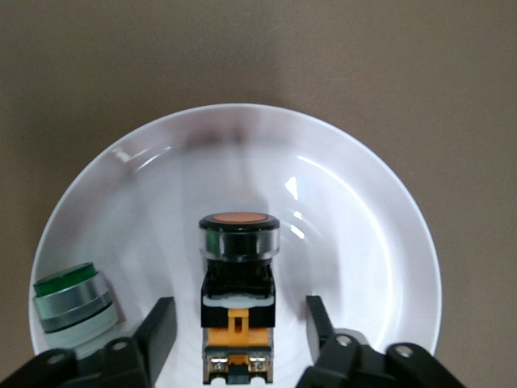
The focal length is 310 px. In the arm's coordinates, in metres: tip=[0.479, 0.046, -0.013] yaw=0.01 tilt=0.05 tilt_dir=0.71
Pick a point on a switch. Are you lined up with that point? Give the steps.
Switch: pixel (238, 301)
Where the gripper would land: (239, 309)
Error right in the picture ≈ 0.001 m
Error up in the picture ≈ 0.023 m
Picture right, in the arm's axes = (cos(yaw), sin(yaw)) = (cos(0.01), sin(0.01)) = (1.000, 0.010)
Picture up, in the arm's axes = (-sin(yaw), cos(yaw)) = (-0.010, 1.000)
Move = error right * picture right + error up * picture up = 0.001 * (1.000, 0.010) + 0.023 * (-0.010, 1.000) = (0.001, 0.023) m
New position = tip + move = (0.479, 0.046) + (0.001, 0.023) = (0.480, 0.069) m
Distance to move = sqrt(0.001^2 + 0.023^2) = 0.023 m
Lined up (within 0.02 m)? 0.023 >= 0.02, so no
